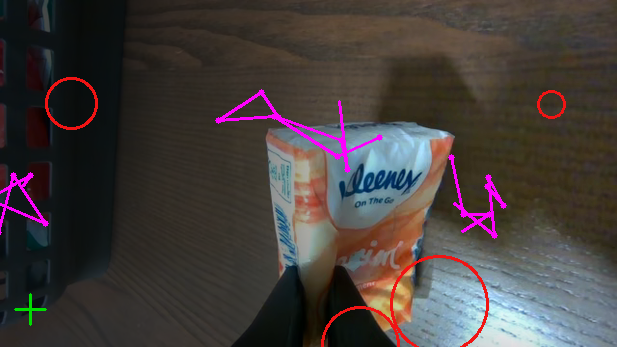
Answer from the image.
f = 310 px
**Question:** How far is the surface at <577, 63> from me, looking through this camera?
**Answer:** Roughly 9.2 cm

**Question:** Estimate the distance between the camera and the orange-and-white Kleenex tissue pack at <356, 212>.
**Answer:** Roughly 8.5 cm

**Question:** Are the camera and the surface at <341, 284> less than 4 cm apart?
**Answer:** No

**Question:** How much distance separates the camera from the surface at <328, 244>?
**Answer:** Roughly 8.0 cm

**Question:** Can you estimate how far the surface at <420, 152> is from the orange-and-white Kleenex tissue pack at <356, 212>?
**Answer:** Roughly 2.5 cm

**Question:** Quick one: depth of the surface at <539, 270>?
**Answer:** Roughly 10.1 cm

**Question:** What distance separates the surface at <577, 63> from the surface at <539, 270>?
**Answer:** Roughly 6.5 cm

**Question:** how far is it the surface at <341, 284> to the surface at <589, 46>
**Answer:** Roughly 9.9 cm

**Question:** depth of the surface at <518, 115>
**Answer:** Roughly 10.1 cm

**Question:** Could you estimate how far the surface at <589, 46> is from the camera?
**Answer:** Roughly 9.0 cm

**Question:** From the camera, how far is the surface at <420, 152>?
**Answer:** Roughly 8.8 cm

